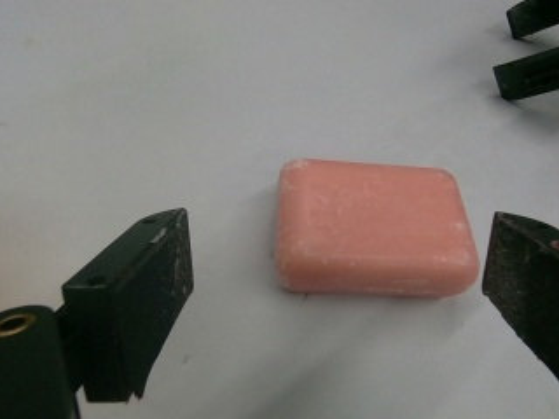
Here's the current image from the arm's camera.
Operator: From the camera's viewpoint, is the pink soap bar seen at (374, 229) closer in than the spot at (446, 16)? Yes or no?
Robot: yes
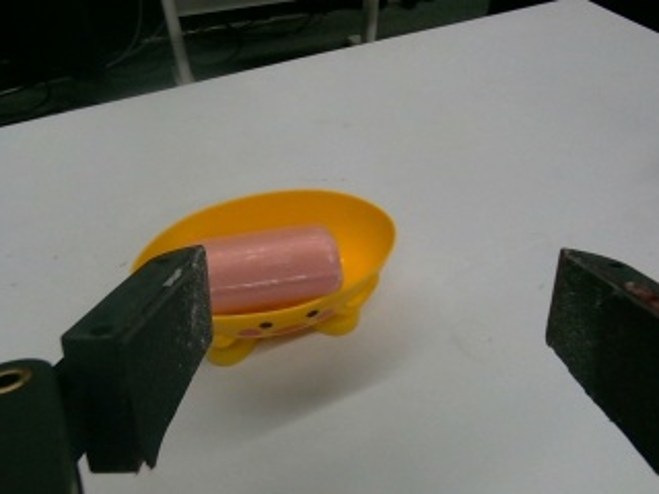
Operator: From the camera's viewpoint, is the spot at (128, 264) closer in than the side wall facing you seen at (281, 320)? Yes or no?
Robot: no
